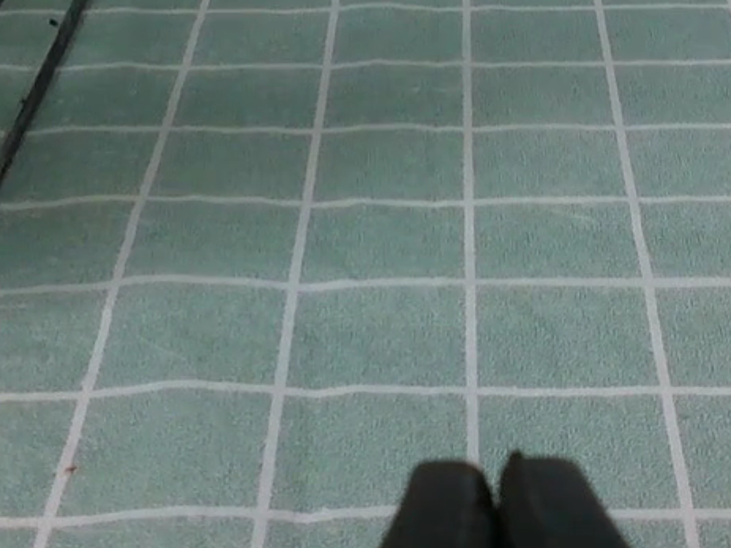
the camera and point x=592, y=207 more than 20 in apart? no
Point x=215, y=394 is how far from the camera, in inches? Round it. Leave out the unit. 15
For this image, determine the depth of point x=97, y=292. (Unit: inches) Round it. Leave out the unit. 16
